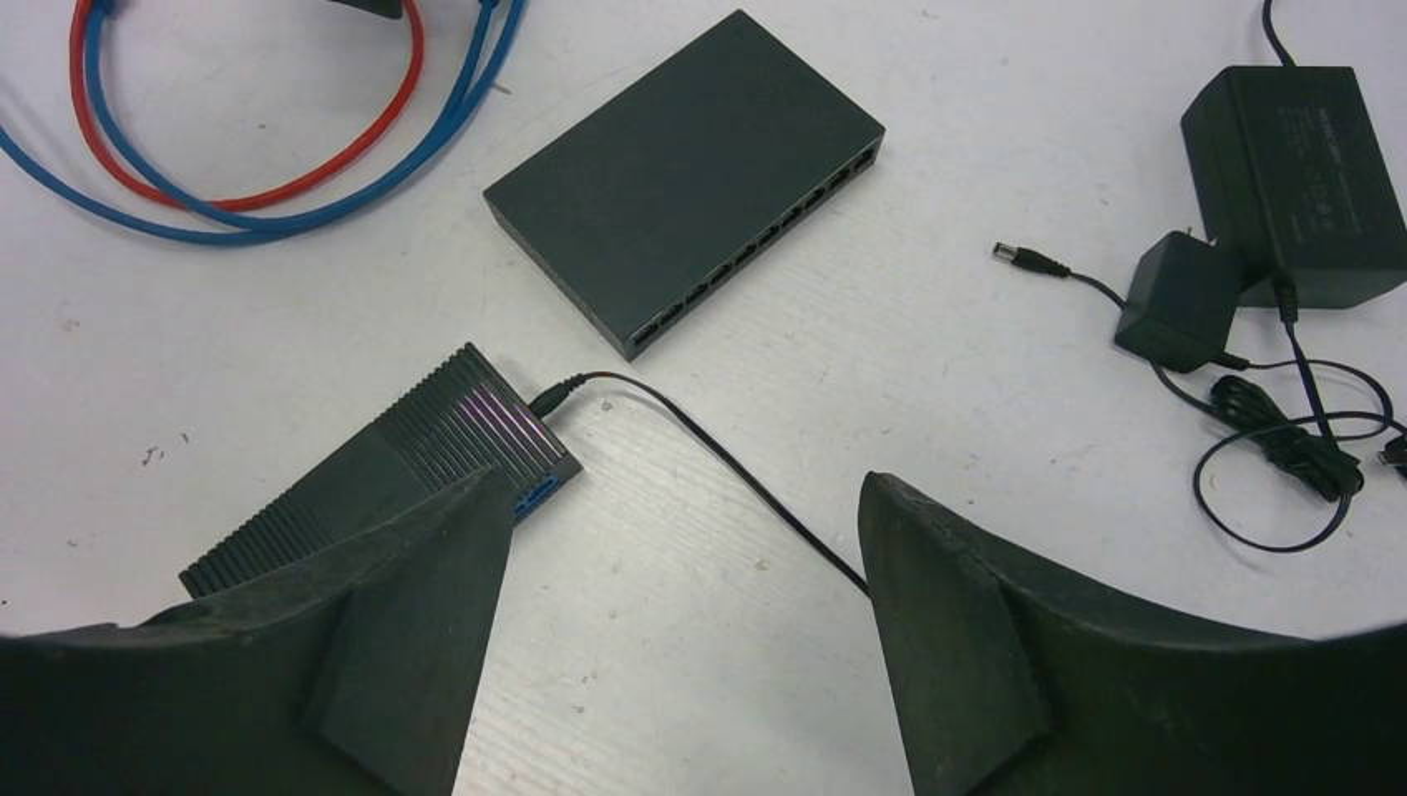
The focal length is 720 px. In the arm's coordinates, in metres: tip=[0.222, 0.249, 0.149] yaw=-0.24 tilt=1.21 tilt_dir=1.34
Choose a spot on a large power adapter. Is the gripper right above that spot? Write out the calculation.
Large power adapter: pixel (1296, 199)
Going straight down, the gripper lands at: (701, 566)
Error right in the image ≈ 0.254 m
Error up in the image ≈ 0.145 m
Image right, in the arm's axes = (cos(yaw), sin(yaw)) = (cos(-0.24), sin(-0.24)) = (0.971, -0.238)
Image up, in the arm's axes = (-sin(yaw), cos(yaw)) = (0.238, 0.971)
Move = error right × image right + error up × image up = 0.254 × (0.971, -0.238) + 0.145 × (0.238, 0.971) = (0.281, 0.080) m
Goal = tip + move = (0.222, 0.249) + (0.281, 0.080) = (0.503, 0.329) m
Length of the move = √(0.281² + 0.080²) = 0.292 m
Lined up (within 0.02 m)? 0.292 ≥ 0.02, so no
